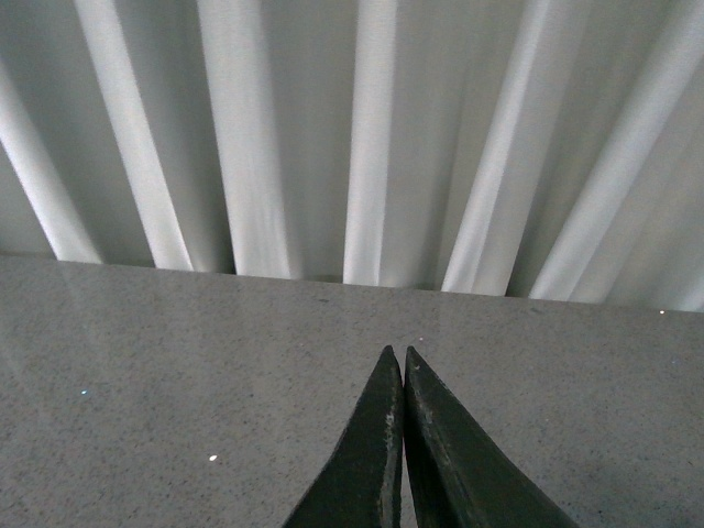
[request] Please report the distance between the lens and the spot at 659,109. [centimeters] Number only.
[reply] 40.9
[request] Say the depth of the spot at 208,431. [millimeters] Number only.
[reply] 403
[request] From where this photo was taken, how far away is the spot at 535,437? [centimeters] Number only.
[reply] 40.6
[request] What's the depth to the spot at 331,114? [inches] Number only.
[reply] 19.1
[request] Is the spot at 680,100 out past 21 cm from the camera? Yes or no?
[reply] Yes
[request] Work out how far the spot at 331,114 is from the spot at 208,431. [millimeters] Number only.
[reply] 350
